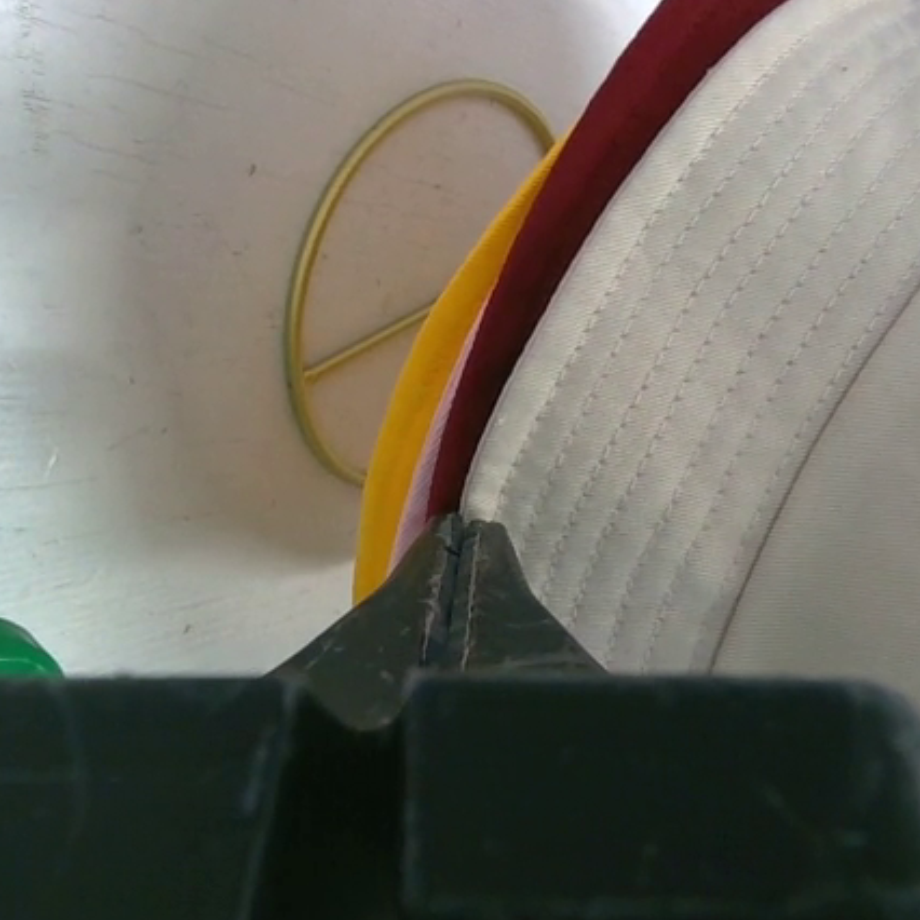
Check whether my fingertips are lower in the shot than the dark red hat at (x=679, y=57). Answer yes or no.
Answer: yes
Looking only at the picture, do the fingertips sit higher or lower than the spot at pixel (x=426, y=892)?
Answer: higher
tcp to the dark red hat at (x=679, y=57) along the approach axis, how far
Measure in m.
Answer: 0.055 m
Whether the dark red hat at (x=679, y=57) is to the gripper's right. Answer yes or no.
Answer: yes
